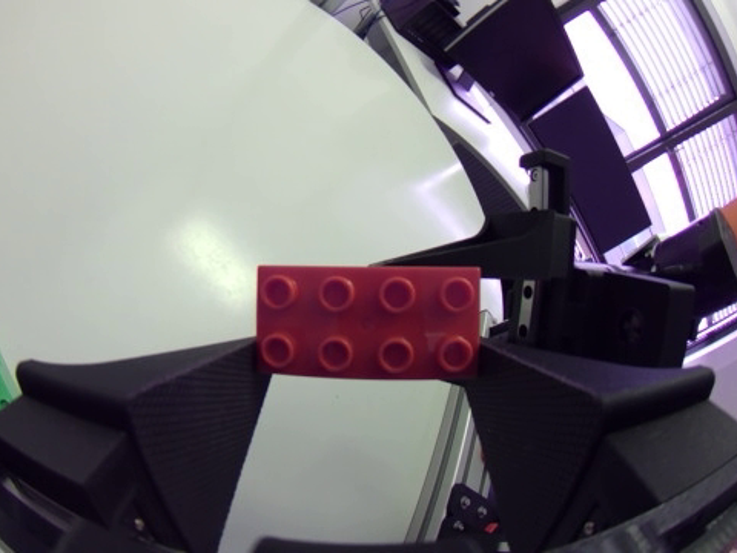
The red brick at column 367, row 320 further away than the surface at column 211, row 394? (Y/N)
Y
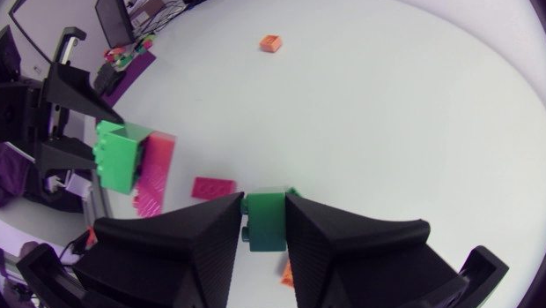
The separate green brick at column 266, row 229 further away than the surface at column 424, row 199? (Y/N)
N
